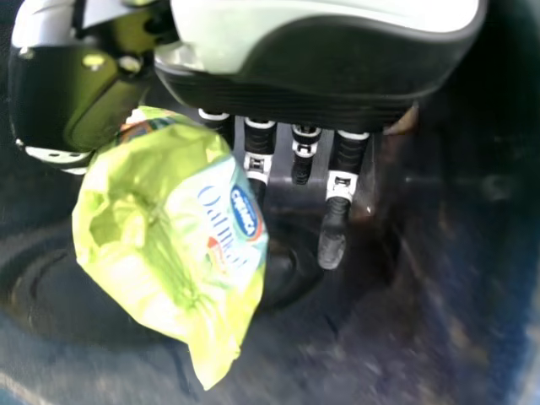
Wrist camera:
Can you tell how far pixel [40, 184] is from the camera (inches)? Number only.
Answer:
8.7
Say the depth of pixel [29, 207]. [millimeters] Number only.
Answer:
210
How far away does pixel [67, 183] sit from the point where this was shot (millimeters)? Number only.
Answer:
245
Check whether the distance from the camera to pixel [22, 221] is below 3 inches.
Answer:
No.
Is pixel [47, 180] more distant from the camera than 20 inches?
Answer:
No.
